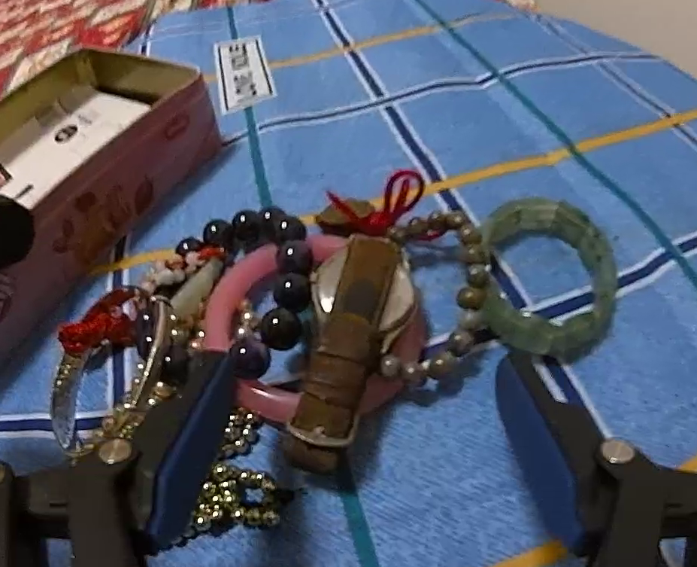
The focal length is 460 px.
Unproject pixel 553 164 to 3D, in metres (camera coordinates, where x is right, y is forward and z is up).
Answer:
(0.101, 0.205, 0.057)

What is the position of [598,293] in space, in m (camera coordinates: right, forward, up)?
(0.091, 0.151, -0.005)

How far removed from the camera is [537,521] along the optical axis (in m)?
0.115

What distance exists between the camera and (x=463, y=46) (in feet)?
0.920

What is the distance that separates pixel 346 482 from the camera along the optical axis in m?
0.132

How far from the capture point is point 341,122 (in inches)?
9.64

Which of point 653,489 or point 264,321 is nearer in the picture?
point 653,489

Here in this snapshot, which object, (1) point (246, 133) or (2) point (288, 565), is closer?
(2) point (288, 565)

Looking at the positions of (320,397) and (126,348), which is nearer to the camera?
(320,397)

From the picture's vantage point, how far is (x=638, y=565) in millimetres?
51

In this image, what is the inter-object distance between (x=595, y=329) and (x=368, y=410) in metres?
0.082

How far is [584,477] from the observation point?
7.3cm

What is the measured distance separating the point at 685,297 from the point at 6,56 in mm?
745

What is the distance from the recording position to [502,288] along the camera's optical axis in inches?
6.68

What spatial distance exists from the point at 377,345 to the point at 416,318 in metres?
0.023

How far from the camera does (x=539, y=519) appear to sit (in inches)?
4.54

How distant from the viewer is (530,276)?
6.75 inches

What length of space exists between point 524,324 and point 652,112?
0.589 ft

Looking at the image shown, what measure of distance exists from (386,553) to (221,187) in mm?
181

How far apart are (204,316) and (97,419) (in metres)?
0.059

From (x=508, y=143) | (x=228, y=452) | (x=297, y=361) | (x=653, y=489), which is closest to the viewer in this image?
(x=653, y=489)

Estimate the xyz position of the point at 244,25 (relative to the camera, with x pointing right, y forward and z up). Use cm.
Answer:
(-8.7, 32.9, 20.8)

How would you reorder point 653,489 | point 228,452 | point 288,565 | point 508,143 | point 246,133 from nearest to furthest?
1. point 653,489
2. point 288,565
3. point 228,452
4. point 508,143
5. point 246,133
